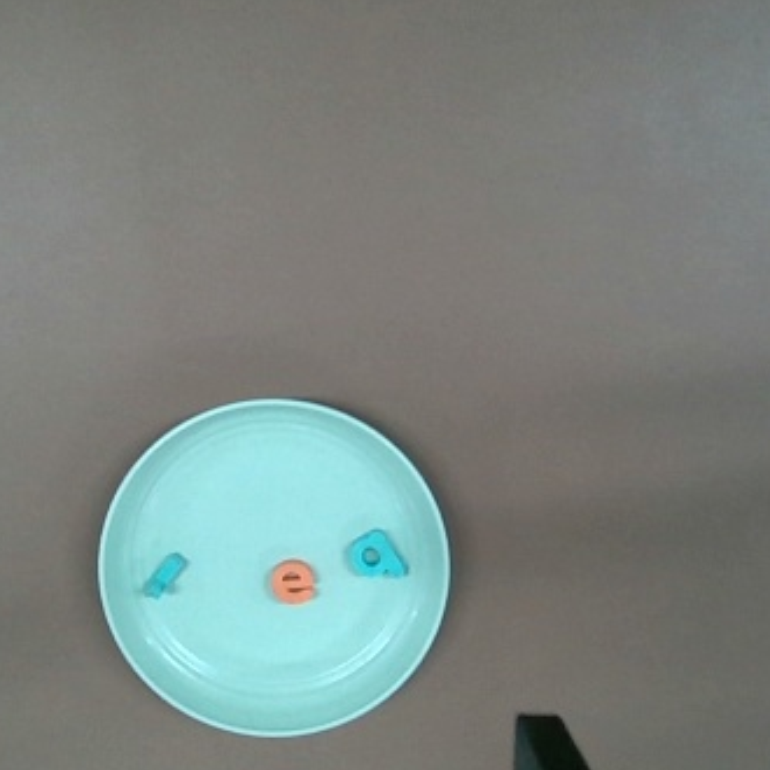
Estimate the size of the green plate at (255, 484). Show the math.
Actual span ≈ 19.9 cm
Edges: (99, 568), (449, 568)
Apparent span = 449 - 99 = 350 px
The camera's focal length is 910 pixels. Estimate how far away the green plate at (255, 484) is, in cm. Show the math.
Distance = focal length * actual span / apparent span = 910 * 19.9 / 350 = 51.7 cm
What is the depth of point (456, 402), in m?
0.52
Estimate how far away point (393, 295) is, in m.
0.51
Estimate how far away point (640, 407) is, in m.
0.52
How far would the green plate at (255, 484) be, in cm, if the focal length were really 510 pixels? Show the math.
Distance = focal length * actual span / apparent span = 510 * 19.9 / 350 = 29.0 cm
